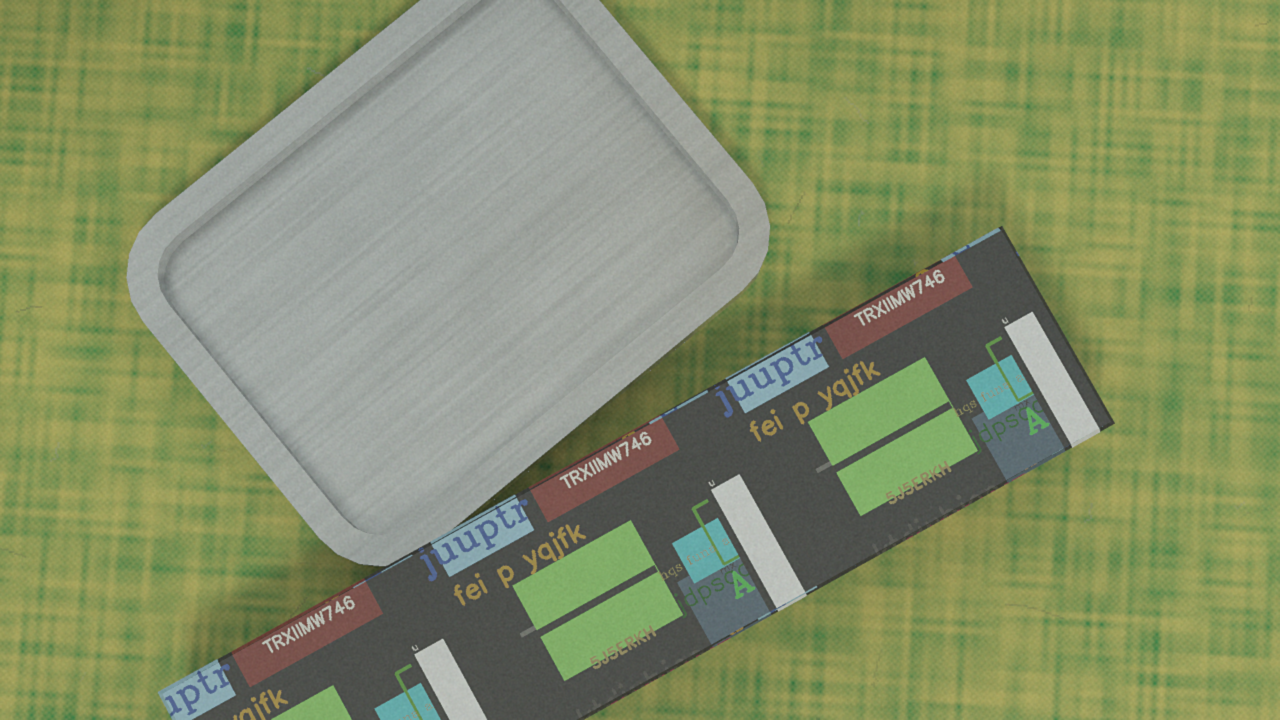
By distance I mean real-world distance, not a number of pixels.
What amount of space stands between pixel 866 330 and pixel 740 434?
0.112 feet

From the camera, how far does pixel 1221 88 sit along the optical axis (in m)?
0.60

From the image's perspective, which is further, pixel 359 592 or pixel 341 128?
pixel 341 128

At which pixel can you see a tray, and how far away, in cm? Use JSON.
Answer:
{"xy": [447, 262], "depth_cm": 59.0}

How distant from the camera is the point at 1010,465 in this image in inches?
21.77

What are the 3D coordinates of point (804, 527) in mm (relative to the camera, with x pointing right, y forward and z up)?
(34, 552, -35)

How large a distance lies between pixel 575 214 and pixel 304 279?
61 mm

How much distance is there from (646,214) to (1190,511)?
13.6cm

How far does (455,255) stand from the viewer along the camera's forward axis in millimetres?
590

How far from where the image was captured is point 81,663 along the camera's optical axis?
0.58 meters

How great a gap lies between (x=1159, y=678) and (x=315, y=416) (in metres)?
0.19

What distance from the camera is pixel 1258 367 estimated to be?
59.1 cm

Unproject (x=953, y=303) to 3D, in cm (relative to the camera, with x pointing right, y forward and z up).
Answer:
(6.5, 55.6, 1.2)

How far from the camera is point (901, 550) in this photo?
58.7 cm

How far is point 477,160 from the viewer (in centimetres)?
59.2

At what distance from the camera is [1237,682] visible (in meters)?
0.58

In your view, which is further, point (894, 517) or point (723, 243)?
point (723, 243)
